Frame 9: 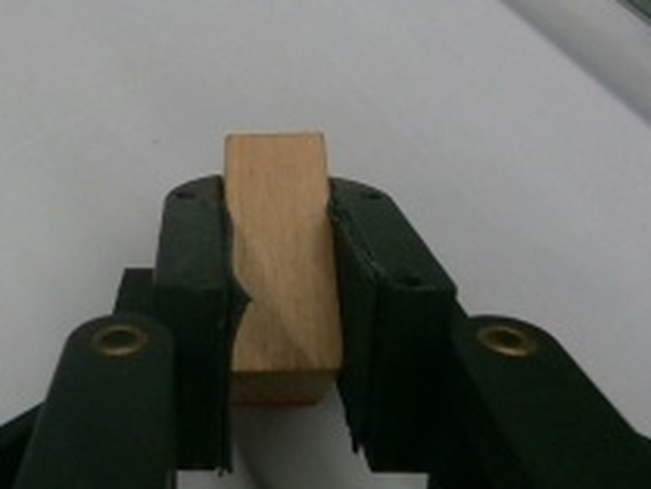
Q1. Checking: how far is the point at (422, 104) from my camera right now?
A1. 0.138 metres

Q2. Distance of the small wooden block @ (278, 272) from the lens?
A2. 0.081 metres

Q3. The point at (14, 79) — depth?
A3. 0.128 metres

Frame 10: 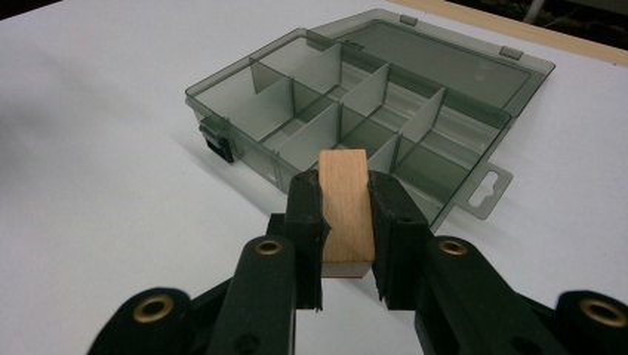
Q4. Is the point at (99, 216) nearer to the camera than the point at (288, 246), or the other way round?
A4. the point at (288, 246)

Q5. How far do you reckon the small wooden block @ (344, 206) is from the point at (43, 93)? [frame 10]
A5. 0.361 metres

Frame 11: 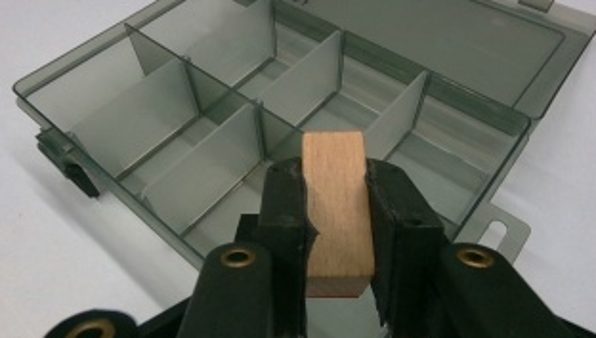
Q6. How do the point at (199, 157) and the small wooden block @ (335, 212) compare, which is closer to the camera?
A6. the small wooden block @ (335, 212)

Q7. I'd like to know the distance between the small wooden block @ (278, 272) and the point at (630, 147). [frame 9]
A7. 0.089 metres

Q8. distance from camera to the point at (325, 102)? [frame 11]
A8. 0.232 metres

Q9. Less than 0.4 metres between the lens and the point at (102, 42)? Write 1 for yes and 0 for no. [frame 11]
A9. 1

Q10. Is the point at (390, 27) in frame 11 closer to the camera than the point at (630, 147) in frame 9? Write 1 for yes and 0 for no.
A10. 0

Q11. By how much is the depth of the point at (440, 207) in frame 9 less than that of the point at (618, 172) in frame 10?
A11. 0.105 metres

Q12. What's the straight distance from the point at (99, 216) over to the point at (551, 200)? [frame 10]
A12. 0.310 metres

